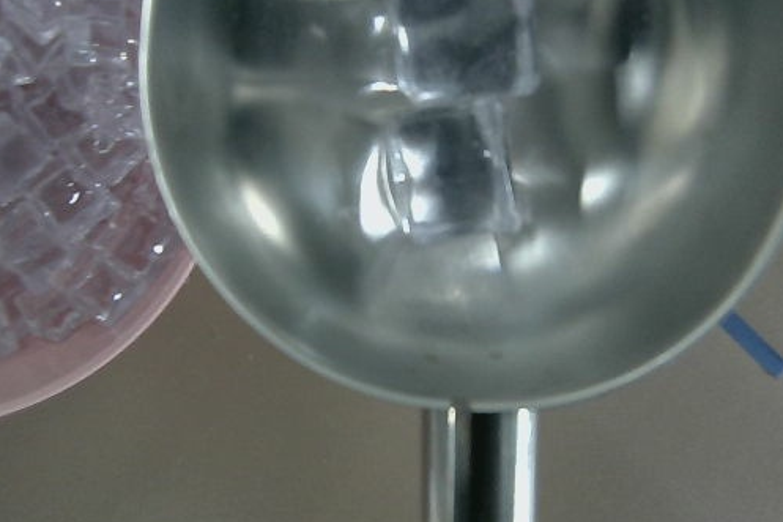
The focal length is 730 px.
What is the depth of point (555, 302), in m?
0.107
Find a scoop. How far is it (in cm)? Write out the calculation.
Position in the image: (484, 115)
Edge pixels: (186, 238), (779, 238)
Size in pixels = 779 - 186 = 593 px
Actual size ≈ 8.3 cm
Distance = focal length * actual size / size in pixels = 730 * 8.3 / 593 = 10.2 cm
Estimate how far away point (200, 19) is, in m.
0.109
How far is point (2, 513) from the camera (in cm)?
32.1
